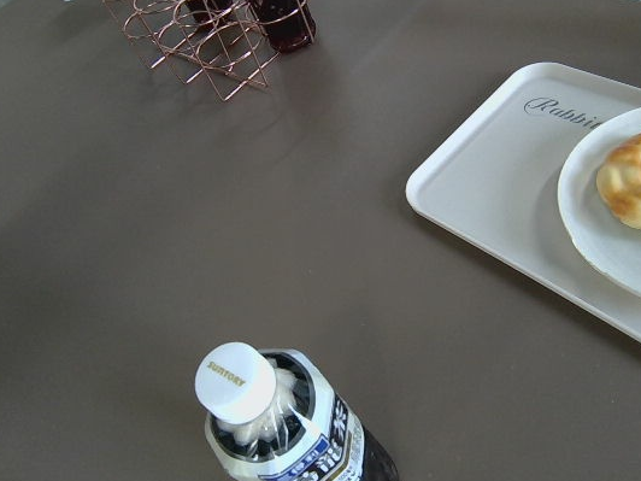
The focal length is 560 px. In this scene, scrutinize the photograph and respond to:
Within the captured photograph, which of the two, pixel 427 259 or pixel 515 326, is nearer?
pixel 515 326

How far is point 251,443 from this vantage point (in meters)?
0.245

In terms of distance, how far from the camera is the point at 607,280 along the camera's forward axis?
42.5 centimetres

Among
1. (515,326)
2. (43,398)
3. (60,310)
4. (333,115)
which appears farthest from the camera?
(333,115)

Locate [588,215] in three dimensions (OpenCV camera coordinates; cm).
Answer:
(22.1, -2.1, 45.5)

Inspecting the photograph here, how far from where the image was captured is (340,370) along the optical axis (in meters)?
0.450

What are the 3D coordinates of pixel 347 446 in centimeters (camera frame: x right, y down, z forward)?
(1.4, 10.3, 28.0)

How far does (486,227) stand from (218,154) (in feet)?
1.062

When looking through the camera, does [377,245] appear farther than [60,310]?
No

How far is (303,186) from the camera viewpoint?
0.580 metres

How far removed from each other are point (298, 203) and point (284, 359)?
1.050 feet

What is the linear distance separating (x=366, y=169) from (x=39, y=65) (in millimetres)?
654

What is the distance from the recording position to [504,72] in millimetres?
587

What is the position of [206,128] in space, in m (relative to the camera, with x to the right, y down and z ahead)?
(-0.140, -0.138, 0.686)

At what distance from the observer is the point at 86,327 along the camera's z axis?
557 millimetres

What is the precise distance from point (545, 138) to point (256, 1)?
0.377 metres

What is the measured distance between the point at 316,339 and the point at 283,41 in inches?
16.27

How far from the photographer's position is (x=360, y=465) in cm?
30.4

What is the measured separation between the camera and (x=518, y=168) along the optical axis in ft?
1.668

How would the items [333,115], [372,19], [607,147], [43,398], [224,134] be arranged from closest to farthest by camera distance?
[607,147] < [43,398] < [333,115] < [224,134] < [372,19]

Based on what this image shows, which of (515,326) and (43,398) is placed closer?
(515,326)

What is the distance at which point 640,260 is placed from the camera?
1.385 feet

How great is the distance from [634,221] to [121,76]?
701 millimetres
